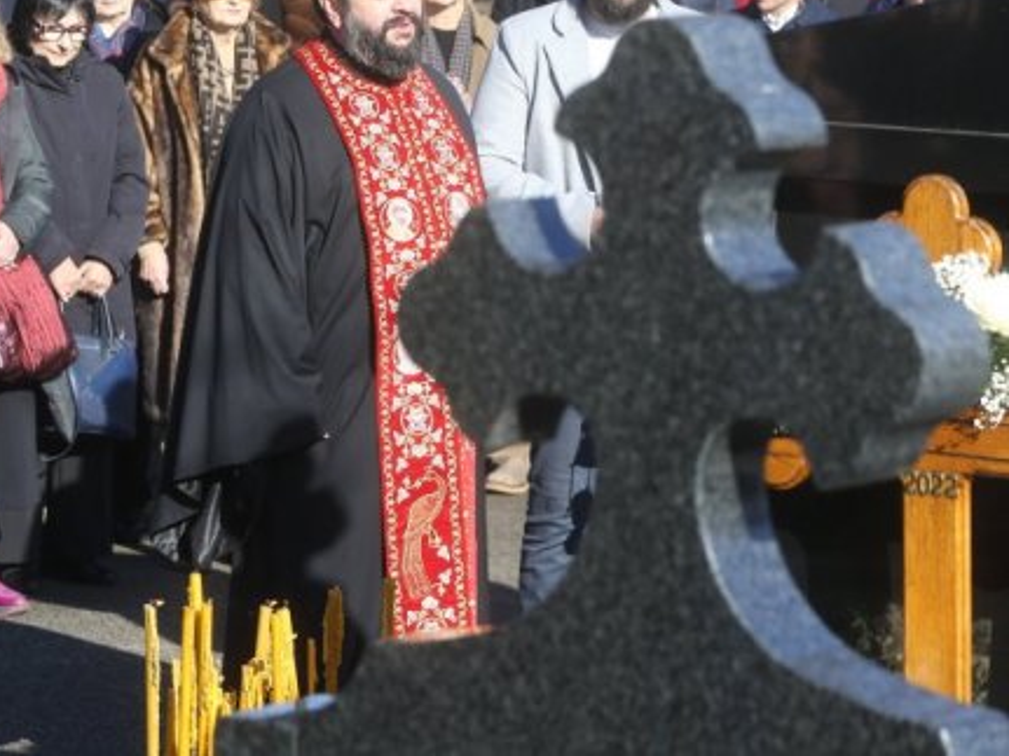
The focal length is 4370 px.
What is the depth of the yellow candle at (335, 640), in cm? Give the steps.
Opposite edges: (336, 588), (331, 692)
True size: about 18.6 cm
Apparent size = sqrt((336 - 331)^2 + (692 - 588)^2) = 104 px
Depth = focal length * true size / apparent size = 4370 * 18.6 / 104 = 781.6 cm
